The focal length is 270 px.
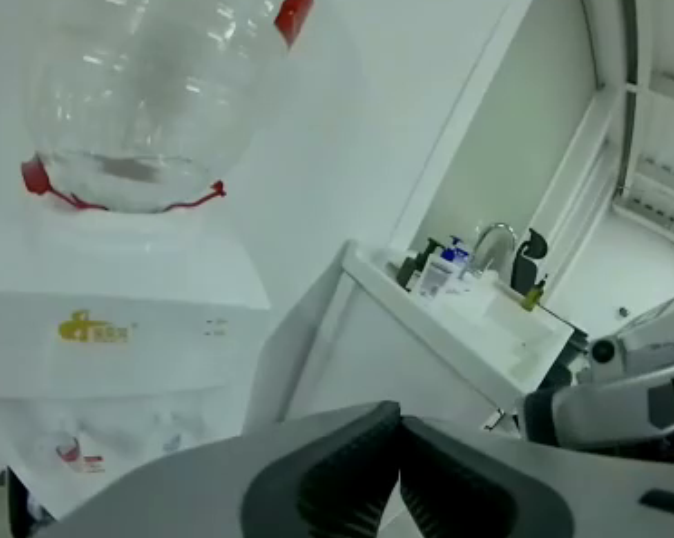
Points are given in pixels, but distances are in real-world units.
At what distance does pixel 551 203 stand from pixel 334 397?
211.7cm

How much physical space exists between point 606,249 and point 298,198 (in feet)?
16.91

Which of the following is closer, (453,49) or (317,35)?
(317,35)

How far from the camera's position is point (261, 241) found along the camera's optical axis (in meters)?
0.56

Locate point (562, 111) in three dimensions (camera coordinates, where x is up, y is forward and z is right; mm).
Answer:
(1047, 1233, 1368)

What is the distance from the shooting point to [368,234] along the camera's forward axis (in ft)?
2.33

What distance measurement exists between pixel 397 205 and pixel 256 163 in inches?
15.16

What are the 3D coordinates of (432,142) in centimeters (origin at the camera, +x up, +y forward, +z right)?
(34.2, 66.1, 24.1)

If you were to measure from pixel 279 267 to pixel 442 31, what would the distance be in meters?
0.67

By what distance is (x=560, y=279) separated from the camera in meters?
2.90

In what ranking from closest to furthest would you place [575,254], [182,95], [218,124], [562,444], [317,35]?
[562,444] → [182,95] → [218,124] → [317,35] → [575,254]

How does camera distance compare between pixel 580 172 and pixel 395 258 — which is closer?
pixel 395 258

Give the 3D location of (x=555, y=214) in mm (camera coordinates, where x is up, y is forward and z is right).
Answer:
(453, 1677, 1661)

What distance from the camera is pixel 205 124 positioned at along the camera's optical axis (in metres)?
0.24

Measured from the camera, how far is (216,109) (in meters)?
0.23

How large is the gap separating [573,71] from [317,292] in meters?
1.97

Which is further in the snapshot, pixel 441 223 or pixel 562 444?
pixel 441 223

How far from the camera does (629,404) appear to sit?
59 millimetres

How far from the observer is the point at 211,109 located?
0.23 metres

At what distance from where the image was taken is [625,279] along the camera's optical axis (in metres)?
2.92

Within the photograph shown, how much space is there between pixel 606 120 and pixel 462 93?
199.7 centimetres

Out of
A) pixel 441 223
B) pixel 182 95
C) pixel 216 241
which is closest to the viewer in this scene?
pixel 182 95

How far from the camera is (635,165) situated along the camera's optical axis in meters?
2.05
